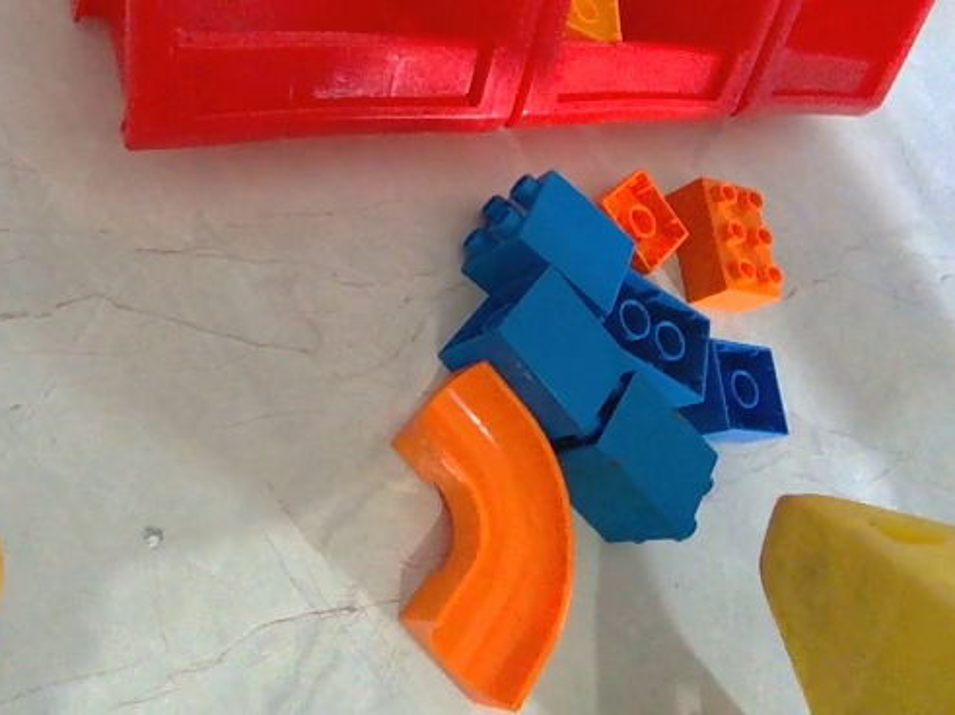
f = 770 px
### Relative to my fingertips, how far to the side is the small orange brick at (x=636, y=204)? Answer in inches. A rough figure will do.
Right: 4 inches.

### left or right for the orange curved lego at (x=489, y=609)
Right.

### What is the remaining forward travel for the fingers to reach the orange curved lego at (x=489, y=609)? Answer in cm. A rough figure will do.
7 centimetres.

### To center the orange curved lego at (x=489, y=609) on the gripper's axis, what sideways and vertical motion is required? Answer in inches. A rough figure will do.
Right: 1 inch; down: 4 inches.

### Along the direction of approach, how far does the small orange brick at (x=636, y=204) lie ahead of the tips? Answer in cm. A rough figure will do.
20 centimetres.

